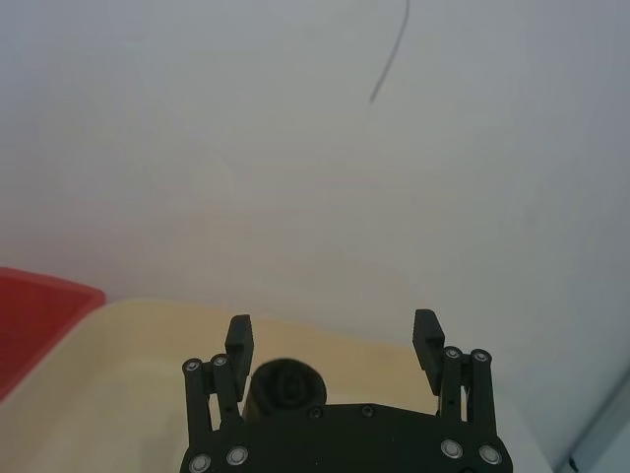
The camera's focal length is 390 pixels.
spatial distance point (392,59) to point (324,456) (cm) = 32.7
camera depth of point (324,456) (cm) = 9.8
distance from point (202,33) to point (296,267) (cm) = 25.0
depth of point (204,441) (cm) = 10.3
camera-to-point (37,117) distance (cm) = 37.8
